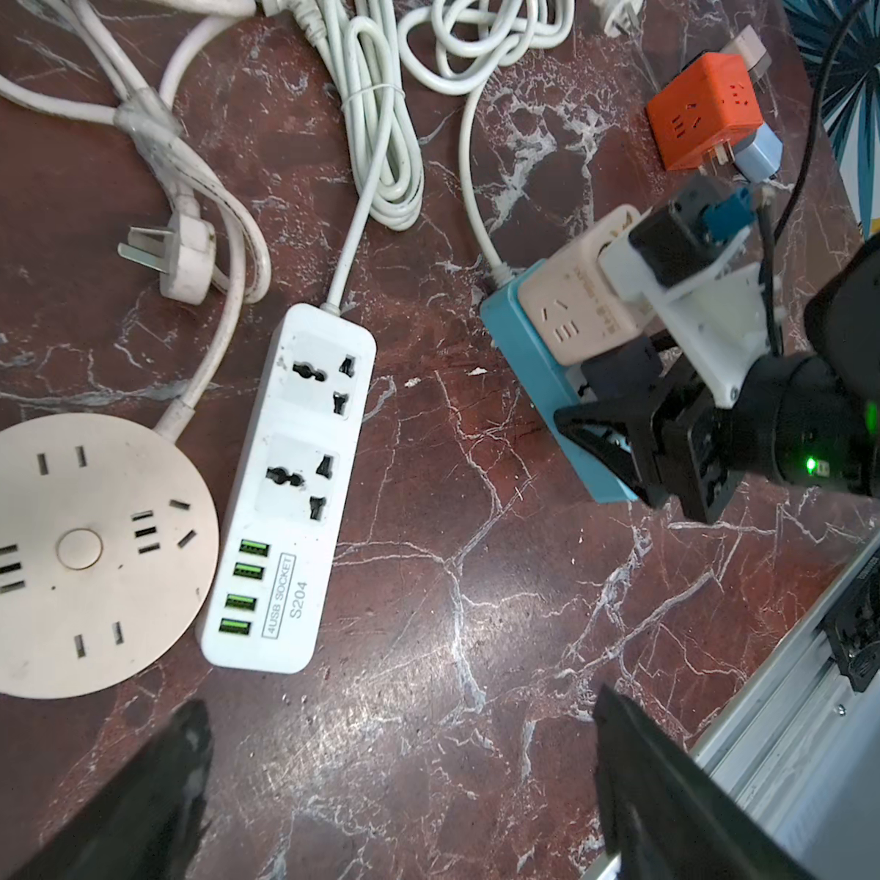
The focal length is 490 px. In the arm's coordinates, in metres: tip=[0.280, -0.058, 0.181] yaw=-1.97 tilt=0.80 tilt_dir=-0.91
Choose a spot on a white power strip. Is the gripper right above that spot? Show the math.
White power strip: pixel (257, 628)
Going straight down, the gripper lands at: (263, 624)
Error right in the image ≈ -0.003 m
Error up in the image ≈ -0.001 m
Image right, in the arm's axes = (cos(yaw), sin(yaw)) = (cos(-1.97), sin(-1.97)) = (-0.389, -0.921)
Image up, in the arm's axes = (-sin(yaw), cos(yaw)) = (0.921, -0.389)
Move = error right · image right + error up · image up = -0.003 · (-0.389, -0.921) + (-0.001) · (0.921, -0.389) = (0.000, 0.003) m
Goal = tip + move = (0.280, -0.058) + (0.000, 0.003) = (0.280, -0.055) m
Length of the move = √(0.000² + 0.003²) = 0.003 m
Lined up (within 0.02 m)? 0.003 < 0.02, so yes
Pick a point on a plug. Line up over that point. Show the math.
Plug: pixel (174, 248)
Going straight down, the gripper lands at: (263, 624)
Error right in the image ≈ -0.049 m
Error up in the image ≈ 0.151 m
Image right, in the arm's axes = (cos(yaw), sin(yaw)) = (cos(-1.97), sin(-1.97)) = (-0.389, -0.921)
Image up, in the arm's axes = (-sin(yaw), cos(yaw)) = (0.921, -0.389)
Move = error right · image right + error up · image up = -0.049 · (-0.389, -0.921) + 0.151 · (0.921, -0.389) = (0.158, -0.014) m
Goal = tip + move = (0.280, -0.058) + (0.158, -0.014) = (0.438, -0.072) m
Length of the move = √(0.158² + (-0.014)²) = 0.159 m
Already lined up (within 0.02 m)? 0.159 ≥ 0.02, so no
